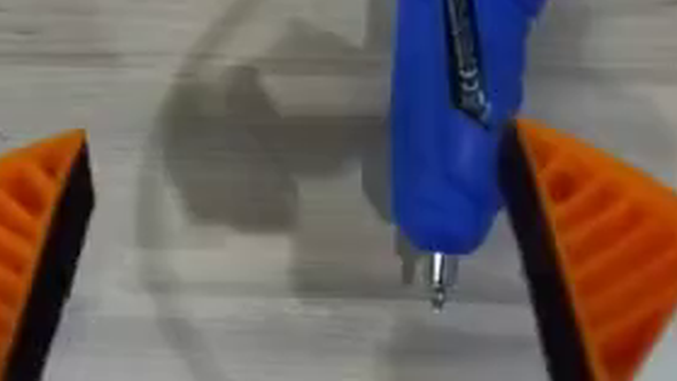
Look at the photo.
**Question:** what is distance between the surface at (x=374, y=323) and the surface at (x=566, y=13)
Options: 53 mm | 143 mm | 87 mm
**Answer:** 143 mm

**Question:** please estimate depth for the surface at (x=374, y=323)
Options: 749 mm | 364 mm
**Answer:** 364 mm

**Question:** Determine whether the surface at (x=520, y=18) is positioned at a distance of less than 500 mm from the camera.
Options: No | Yes
**Answer:** Yes

**Question:** Please report the distance between the lens and the surface at (x=501, y=338).
Options: 366 mm | 705 mm
**Answer:** 366 mm

**Question:** Report the depth value at the surface at (x=566, y=13).
Options: 650 mm | 1237 mm | 2354 mm | 342 mm
**Answer:** 342 mm

**Question:** From this vantage point, how far off is the surface at (x=197, y=256)?
Options: 358 mm | 174 mm | 250 mm
**Answer:** 358 mm

**Question:** From the viewpoint of this shot, is the surface at (x=556, y=3) under 700 mm away?
Options: Yes | No
**Answer:** Yes

**Question:** Report the depth value at the surface at (x=464, y=282).
Options: 3799 mm | 362 mm | 1735 mm | 792 mm
**Answer:** 362 mm

